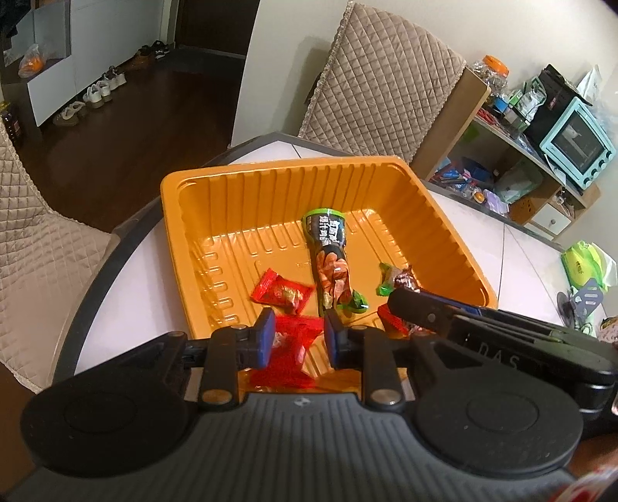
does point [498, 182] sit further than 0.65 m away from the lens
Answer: yes
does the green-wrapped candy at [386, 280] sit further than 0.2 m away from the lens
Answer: yes
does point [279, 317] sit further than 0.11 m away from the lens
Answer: yes
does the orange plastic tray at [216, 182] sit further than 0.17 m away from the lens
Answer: yes
